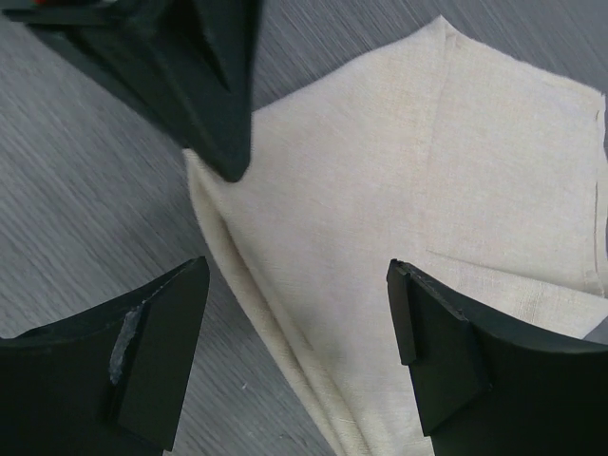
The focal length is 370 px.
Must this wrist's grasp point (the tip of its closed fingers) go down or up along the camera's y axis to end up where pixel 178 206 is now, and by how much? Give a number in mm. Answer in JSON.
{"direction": "up", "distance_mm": 29}

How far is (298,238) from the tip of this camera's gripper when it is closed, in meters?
0.06

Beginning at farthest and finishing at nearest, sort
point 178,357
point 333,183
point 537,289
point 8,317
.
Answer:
point 537,289 → point 333,183 → point 8,317 → point 178,357

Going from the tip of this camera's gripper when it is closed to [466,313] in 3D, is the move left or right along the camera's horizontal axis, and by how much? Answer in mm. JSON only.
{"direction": "right", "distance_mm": 43}

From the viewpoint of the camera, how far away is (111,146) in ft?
0.64

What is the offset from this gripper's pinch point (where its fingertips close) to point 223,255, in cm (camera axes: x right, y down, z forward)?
(-3.9, -0.4, 4.3)

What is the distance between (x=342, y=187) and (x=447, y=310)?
0.460ft

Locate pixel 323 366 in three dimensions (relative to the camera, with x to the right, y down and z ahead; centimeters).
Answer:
(1.0, 7.7, 20.6)

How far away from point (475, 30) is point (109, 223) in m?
0.29

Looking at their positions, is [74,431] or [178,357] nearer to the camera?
[74,431]

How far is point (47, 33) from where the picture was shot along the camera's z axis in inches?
4.12

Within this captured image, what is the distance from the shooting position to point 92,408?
0.236 ft

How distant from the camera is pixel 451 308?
0.10m

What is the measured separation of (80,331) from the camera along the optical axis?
0.08 meters

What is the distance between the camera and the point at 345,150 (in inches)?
9.05

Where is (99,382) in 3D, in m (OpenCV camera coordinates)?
(-0.041, 0.031, 0.074)

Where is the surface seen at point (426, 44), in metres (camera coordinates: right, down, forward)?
(0.085, -0.130, 0.261)

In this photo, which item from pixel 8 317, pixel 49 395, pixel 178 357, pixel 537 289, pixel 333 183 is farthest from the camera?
pixel 537 289

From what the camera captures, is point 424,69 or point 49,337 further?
point 424,69

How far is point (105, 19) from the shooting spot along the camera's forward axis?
8.3 centimetres

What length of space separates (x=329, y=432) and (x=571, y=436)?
174 millimetres

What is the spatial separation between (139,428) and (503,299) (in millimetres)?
237

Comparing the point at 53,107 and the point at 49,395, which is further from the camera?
the point at 53,107

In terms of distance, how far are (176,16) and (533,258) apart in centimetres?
27.2

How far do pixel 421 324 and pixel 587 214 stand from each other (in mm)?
257

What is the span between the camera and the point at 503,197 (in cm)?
26.6

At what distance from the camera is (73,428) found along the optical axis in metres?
0.07
